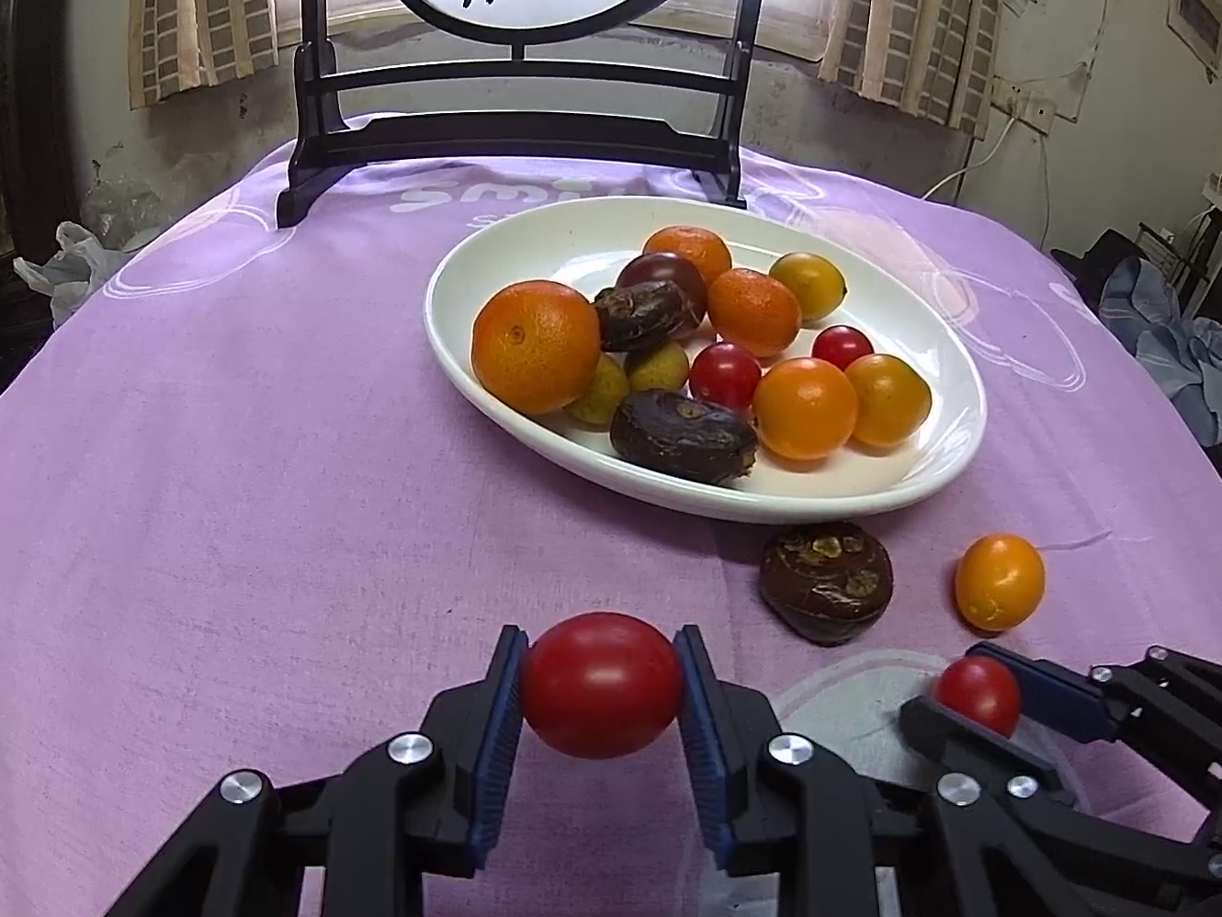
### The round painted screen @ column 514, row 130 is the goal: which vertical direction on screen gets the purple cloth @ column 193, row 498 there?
up

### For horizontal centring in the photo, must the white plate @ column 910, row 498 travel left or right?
left

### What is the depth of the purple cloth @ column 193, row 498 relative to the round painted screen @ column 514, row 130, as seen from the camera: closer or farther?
closer

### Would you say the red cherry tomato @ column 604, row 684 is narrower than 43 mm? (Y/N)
Y

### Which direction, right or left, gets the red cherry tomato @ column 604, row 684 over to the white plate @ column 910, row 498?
right

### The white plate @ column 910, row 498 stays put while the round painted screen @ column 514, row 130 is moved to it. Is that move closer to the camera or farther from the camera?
closer

